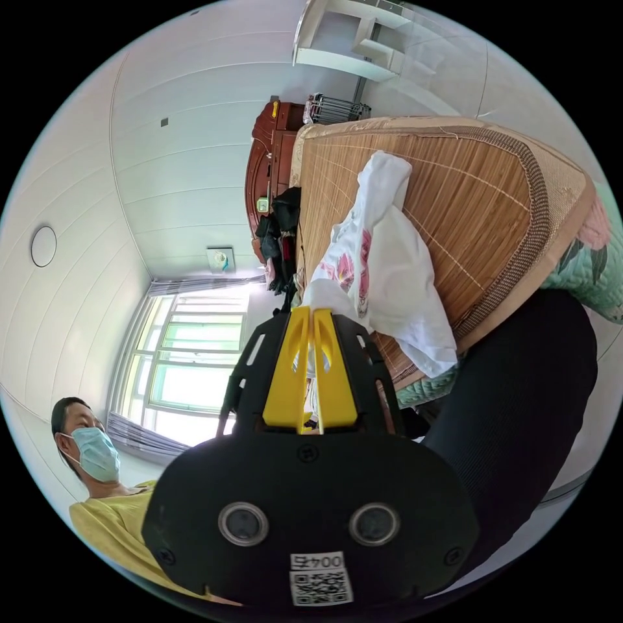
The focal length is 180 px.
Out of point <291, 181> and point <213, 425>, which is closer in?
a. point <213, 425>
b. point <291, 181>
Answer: b
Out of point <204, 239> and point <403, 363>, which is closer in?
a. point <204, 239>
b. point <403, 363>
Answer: b
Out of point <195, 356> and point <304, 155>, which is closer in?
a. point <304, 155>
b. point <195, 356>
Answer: a
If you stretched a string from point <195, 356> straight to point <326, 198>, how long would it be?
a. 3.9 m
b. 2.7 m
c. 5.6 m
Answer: b
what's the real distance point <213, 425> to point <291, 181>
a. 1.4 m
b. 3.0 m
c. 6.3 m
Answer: b
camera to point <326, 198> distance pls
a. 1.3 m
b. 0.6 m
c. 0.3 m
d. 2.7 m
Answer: b
